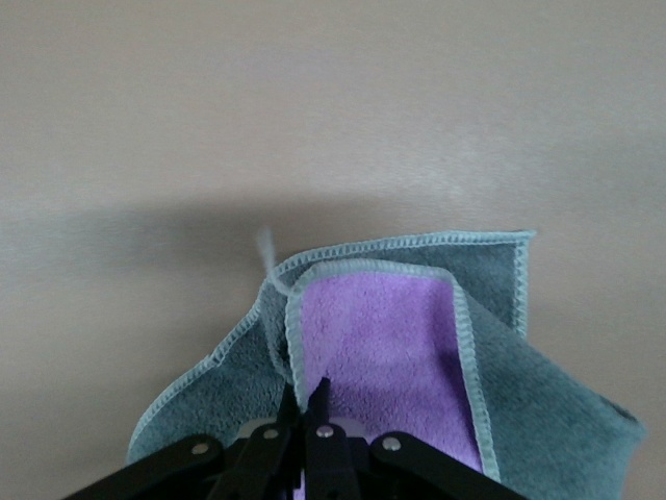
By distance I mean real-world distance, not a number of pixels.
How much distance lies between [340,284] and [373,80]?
0.082 meters

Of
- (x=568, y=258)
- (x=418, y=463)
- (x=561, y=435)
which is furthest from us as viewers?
(x=568, y=258)

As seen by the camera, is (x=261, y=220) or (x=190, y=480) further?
(x=261, y=220)

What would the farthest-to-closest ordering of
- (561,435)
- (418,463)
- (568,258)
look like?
(568,258) → (561,435) → (418,463)

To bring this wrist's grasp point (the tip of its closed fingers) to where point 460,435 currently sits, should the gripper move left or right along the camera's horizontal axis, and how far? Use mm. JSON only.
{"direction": "right", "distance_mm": 57}

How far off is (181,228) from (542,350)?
0.161 metres

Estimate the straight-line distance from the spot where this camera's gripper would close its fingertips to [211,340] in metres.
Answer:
0.048

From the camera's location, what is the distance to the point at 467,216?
16.6cm

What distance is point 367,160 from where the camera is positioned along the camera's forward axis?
16.4cm

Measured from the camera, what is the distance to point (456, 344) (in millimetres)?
153

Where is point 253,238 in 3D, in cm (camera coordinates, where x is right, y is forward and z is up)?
(-3.4, 16.7, 0.6)

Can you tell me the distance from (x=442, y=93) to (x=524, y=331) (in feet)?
0.341

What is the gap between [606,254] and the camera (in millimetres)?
167

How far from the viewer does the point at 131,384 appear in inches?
6.83

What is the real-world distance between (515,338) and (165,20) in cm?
18.5

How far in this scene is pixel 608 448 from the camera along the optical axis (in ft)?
0.475

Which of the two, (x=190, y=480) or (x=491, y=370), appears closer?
(x=190, y=480)

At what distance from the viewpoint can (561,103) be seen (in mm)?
161

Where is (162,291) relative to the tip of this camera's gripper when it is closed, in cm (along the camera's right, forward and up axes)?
(-6.2, 0.6, 4.3)

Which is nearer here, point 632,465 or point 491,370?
point 491,370

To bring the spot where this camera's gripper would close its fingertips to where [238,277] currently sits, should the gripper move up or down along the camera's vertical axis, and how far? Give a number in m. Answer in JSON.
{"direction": "up", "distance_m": 0.049}

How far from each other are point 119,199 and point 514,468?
0.187 metres

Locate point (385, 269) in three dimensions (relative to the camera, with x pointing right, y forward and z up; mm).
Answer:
(20, 158, -7)

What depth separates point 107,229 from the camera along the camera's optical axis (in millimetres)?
167

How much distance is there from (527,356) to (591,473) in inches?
1.84

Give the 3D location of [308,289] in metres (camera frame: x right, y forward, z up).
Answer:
(-0.010, 0.151, -0.014)

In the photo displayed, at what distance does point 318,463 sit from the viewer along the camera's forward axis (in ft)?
0.320
